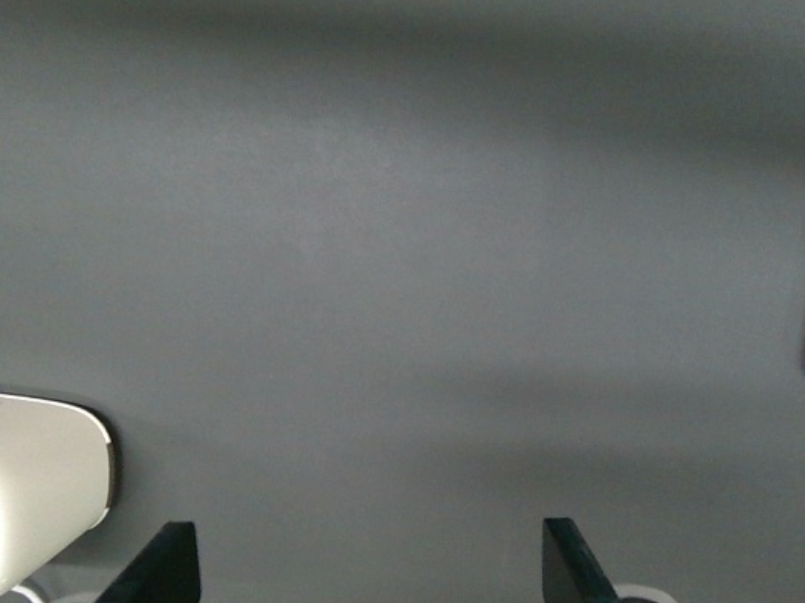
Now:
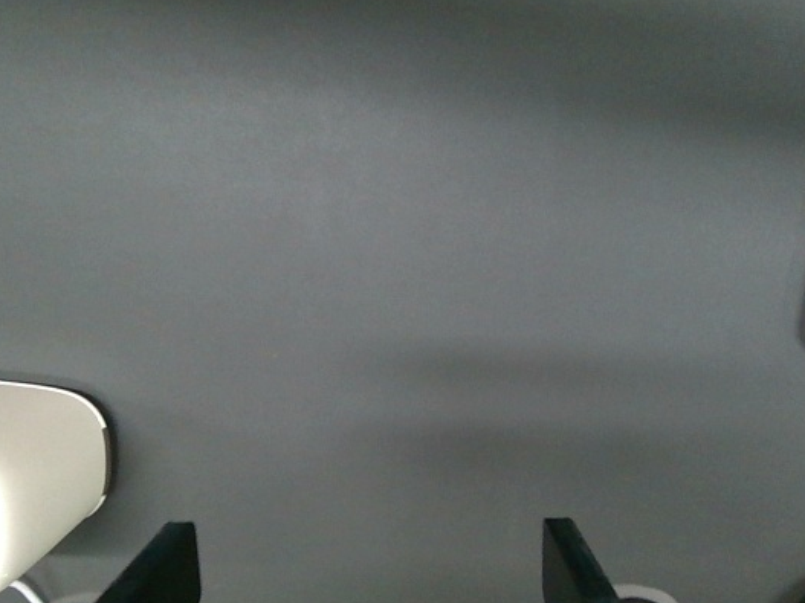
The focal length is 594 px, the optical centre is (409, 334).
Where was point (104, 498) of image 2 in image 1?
[107, 511]
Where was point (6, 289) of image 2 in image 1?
[24, 309]
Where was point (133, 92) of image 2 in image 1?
[142, 125]
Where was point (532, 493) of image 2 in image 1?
[524, 520]
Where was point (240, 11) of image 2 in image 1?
[242, 49]
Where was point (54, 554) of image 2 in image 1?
[57, 563]
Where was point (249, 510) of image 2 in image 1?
[245, 527]
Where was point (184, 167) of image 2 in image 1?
[187, 195]
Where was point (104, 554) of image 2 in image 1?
[107, 565]
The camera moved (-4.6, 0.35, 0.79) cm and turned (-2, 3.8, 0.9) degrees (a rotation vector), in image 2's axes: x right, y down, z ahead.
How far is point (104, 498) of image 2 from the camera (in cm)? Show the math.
In image 1: (107, 511)
Lens distortion: small
With the camera's turn undone = (107, 511) rotated by (2, -3.8, -0.9) degrees = (62, 500)
Shift in x = 62 − 104 = -42 px
Pixels from centre = 62 − 409 = -347 px
Depth = (focal length × move right − pixels from centre × move ahead) / shift = (594 × (-4.6) − (-347) × 0.79) / (-42) = (-2732.4 − (-274.13)) / (-42) = -2458.27 / (-42) = 58.5 cm
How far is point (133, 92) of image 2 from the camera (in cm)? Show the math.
In image 1: (142, 125)
Lens distortion: small
With the camera's turn undone = (142, 125) rotated by (2, -3.8, -0.9) degrees = (86, 99)
Shift in x = 86 − 133 = -47 px
Pixels from centre = 86 − 409 = -323 px
Depth = (focal length × move right − pixels from centre × move ahead) / shift = (594 × (-4.6) − (-323) × 0.79) / (-47) = (-2732.4 − (-255.17)) / (-47) = -2477.23 / (-47) = 52.7 cm
